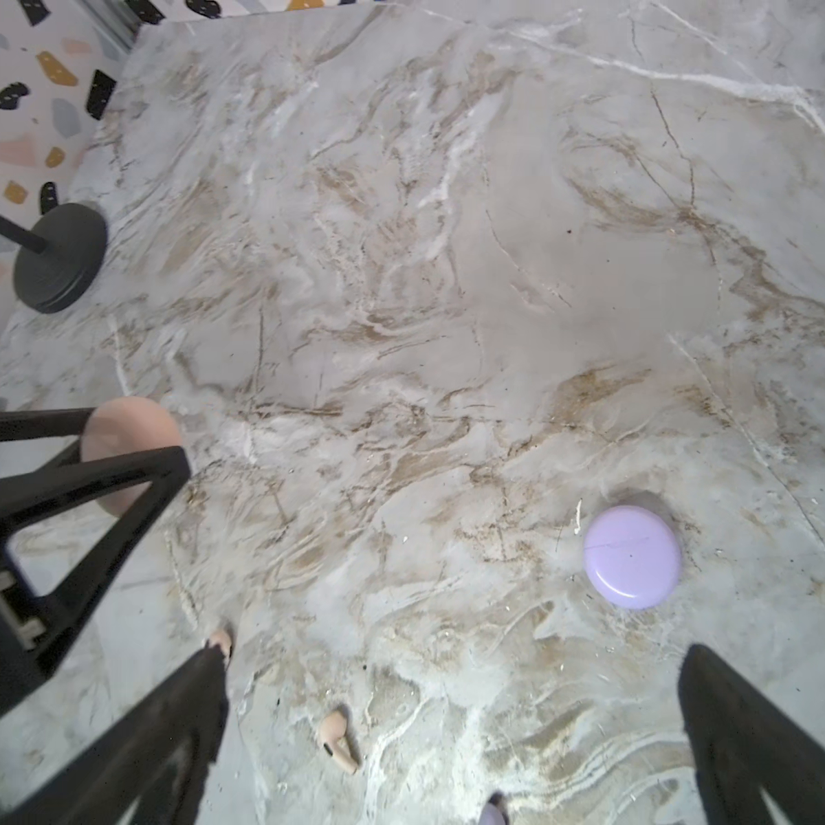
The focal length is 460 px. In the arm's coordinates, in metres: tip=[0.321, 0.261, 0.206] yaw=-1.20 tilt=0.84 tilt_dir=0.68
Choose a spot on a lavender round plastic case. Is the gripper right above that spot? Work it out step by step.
Lavender round plastic case: at (632, 557)
Going straight down, the gripper lands at: (556, 608)
Error right in the picture ≈ 0.044 m
Error up in the picture ≈ 0.025 m
Picture right, in the arm's axes = (cos(yaw), sin(yaw)) = (cos(-1.20), sin(-1.20)) = (0.362, -0.932)
Picture up, in the arm's axes = (-sin(yaw), cos(yaw)) = (0.932, 0.362)
Move = error right · picture right + error up · picture up = 0.044 · (0.362, -0.932) + 0.025 · (0.932, 0.362) = (0.039, -0.032) m
Goal = tip + move = (0.321, 0.261) + (0.039, -0.032) = (0.360, 0.229) m
Length of the move = √(0.039² + (-0.032)²) = 0.050 m
Lined up (within 0.02 m)? 0.050 ≥ 0.02, so no
